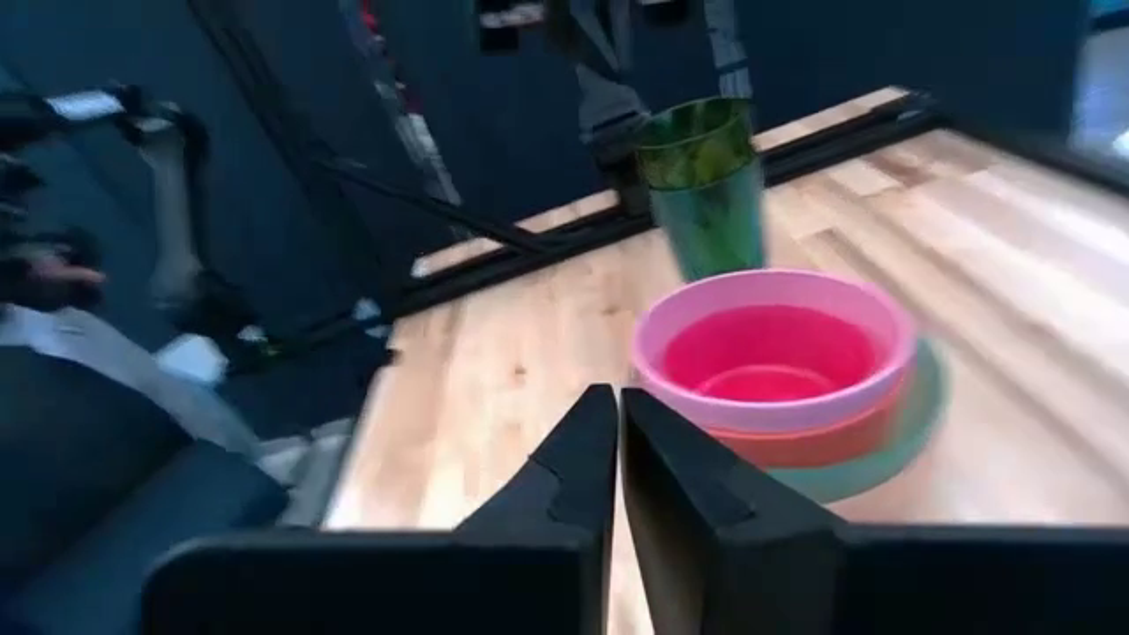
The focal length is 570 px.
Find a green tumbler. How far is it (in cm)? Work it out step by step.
Position in the image: (699, 161)
Opposite edges: (652, 198), (761, 177)
Size in the image = sqrt((761 - 652)^2 + (198 - 177)^2) = 111 px
Actual size ≈ 8.0 cm
Depth = focal length * actual size / size in the image = 570 * 8.0 / 111 = 41.1 cm
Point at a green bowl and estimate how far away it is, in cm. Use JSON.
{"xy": [829, 484], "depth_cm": 26.8}
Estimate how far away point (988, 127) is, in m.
0.637
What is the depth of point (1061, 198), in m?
0.513
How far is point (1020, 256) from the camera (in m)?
0.470
